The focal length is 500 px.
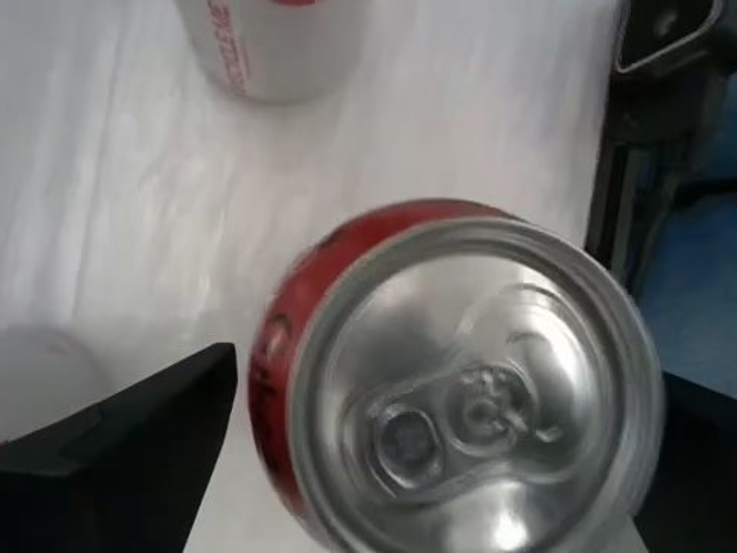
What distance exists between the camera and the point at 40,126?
6.69 inches

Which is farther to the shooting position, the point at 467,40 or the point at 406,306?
the point at 467,40

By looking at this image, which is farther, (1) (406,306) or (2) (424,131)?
(2) (424,131)

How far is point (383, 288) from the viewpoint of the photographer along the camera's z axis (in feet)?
0.253

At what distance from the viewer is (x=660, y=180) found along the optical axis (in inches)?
7.79

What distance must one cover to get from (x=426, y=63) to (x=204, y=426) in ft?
0.535

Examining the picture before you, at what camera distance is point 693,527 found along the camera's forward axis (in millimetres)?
74

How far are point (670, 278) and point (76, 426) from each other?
0.366 metres

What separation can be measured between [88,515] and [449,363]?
5.2cm

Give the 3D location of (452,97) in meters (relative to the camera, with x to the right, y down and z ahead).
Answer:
(0.033, -0.070, 0.198)

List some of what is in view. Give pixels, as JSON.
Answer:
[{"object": "red can", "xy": [464, 407]}]

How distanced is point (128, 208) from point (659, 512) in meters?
0.174

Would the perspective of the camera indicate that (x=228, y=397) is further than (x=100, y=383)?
No

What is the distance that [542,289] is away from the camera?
7.9 cm

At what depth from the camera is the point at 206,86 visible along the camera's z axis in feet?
0.593

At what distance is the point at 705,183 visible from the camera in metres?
0.392

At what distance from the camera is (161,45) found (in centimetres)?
17.8

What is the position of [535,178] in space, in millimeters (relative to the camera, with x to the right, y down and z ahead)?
(66, -39, 202)
